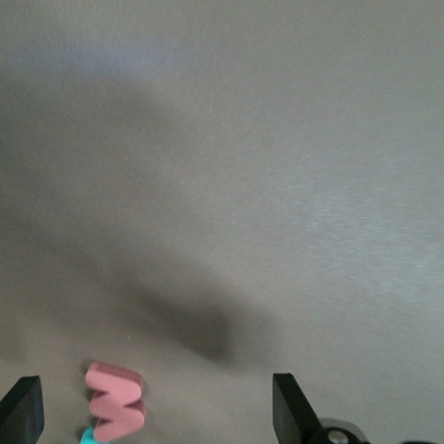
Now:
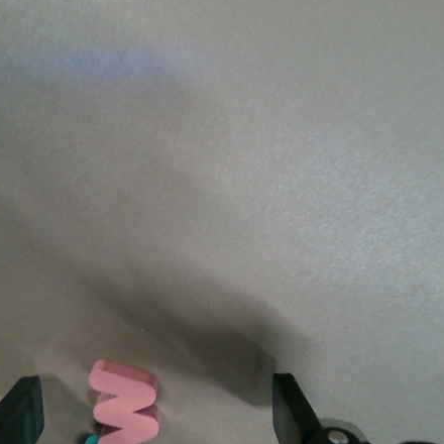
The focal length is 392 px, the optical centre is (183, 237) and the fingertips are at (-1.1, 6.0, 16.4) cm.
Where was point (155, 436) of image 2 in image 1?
[142, 427]
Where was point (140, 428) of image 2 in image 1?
[129, 420]
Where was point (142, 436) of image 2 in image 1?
[131, 427]
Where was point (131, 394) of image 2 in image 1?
[121, 391]
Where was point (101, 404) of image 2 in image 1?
[95, 400]
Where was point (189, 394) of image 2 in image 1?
[172, 389]
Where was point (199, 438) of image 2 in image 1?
[180, 428]
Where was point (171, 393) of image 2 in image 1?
[155, 389]
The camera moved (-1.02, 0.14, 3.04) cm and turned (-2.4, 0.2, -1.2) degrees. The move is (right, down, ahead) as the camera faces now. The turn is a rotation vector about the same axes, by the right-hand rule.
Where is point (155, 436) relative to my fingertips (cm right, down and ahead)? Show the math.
Match in image 1: (142, 427)
Lens distortion: small
With the camera's turn undone = (142, 427) rotated by (2.4, -0.2, 1.2) degrees = (138, 406)
Disparity in y = 406 − 436 = -30 px
Pixels from centre = 406 − 237 = 169 px
Depth = (focal length × move down − pixels from centre × move ahead) / disparity = (392 × 0.14 − 169 × 3.04) / (-30) = (54.88 − 513.76) / (-30) = -458.88 / (-30) = 15.3 cm
Right of the camera = (x − centre x) × depth / focal length = (155 − 183) × 15.3 / 392 = -1.1 cm
Down from the camera = (y − centre y) × depth / focal length = (436 − 237) × 15.3 / 392 = 7.8 cm
Offset = (right, down, depth) − fingertips = (-1.1, 7.8, 15.3) − (-1.1, 6.0, 16.4) = (0.0, 1.8, -1.1) cm
Between the fingers? maybe
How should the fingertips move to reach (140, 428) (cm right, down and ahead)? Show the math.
Match in image 1: (129, 420)
Lens distortion: small
With the camera's turn undone = (129, 420) rotated by (2.4, -0.2, 1.2) degrees = (125, 399)
Disparity in y = 399 − 428 = -29 px
Pixels from centre = 399 − 237 = 162 px
Depth = (focal length × move down − pixels from centre × move ahead) / disparity = (392 × 0.14 − 162 × 3.04) / (-29) = (54.88 − 492.48) / (-29) = -437.6 / (-29) = 15.1 cm
Right of the camera = (x − centre x) × depth / focal length = (140 − 183) × 15.1 / 392 = -1.7 cm
Down from the camera = (y − centre y) × depth / focal length = (428 − 237) × 15.1 / 392 = 7.4 cm
Offset = (right, down, depth) − fingertips = (-1.7, 7.4, 15.1) − (-1.1, 6.0, 16.4) = (-0.6, 1.4, -1.3) cm
Between the fingers? maybe
